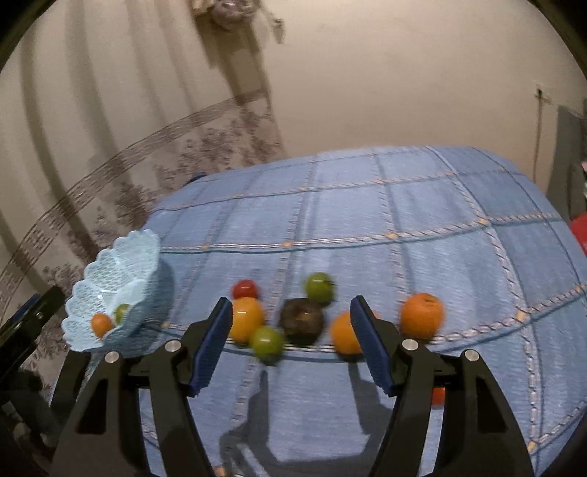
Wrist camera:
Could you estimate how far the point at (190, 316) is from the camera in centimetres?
22.9 centimetres
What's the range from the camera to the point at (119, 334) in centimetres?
17.3 centimetres
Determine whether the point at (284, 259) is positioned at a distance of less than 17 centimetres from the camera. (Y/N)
N
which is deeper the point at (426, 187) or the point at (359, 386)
the point at (426, 187)
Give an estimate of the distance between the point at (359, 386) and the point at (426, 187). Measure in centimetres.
28.6 centimetres
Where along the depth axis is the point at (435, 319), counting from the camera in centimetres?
13.8 centimetres
